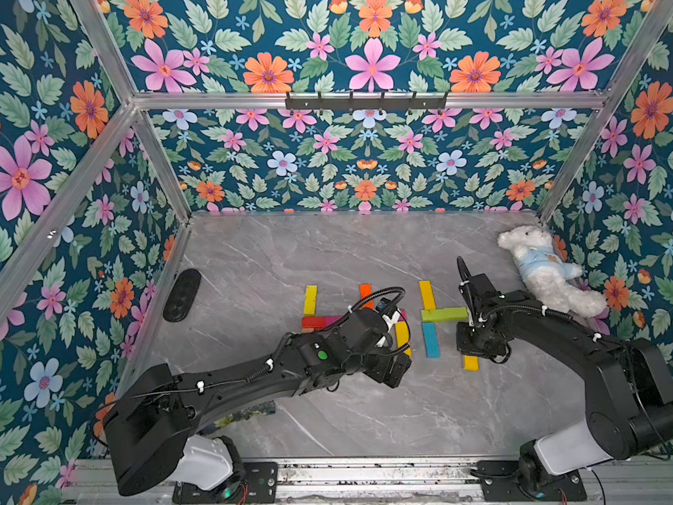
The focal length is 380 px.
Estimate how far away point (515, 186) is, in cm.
118.3
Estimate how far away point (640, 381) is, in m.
0.496
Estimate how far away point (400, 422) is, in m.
0.827
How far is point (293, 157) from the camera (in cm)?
110.3
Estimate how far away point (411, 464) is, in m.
0.781
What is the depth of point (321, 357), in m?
0.578
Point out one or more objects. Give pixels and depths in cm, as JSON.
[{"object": "black oval remote", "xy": [182, 296], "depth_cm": 99.5}]
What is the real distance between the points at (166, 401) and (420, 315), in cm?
66.3
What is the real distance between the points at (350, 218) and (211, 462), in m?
0.801
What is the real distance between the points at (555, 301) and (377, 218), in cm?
56.4
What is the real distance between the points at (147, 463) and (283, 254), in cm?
75.4
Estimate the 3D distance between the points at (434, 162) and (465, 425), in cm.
71.0
